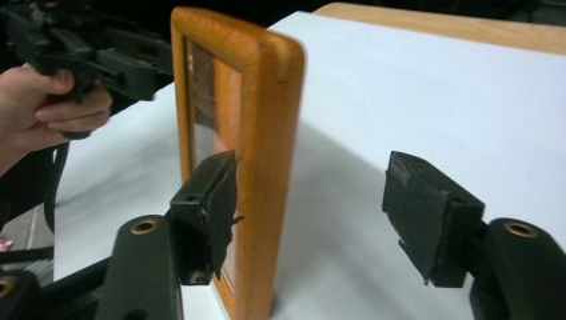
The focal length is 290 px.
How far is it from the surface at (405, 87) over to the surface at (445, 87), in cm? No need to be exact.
Estimated: 4 centimetres.
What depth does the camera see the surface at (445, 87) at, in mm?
I'd say 296 millimetres.
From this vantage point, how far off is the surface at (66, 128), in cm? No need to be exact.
I'd say 27 centimetres.
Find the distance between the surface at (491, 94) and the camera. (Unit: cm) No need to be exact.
Close to 27 centimetres.
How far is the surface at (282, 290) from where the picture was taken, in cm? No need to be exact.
It's 20 centimetres away.
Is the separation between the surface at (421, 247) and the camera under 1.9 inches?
Nope.
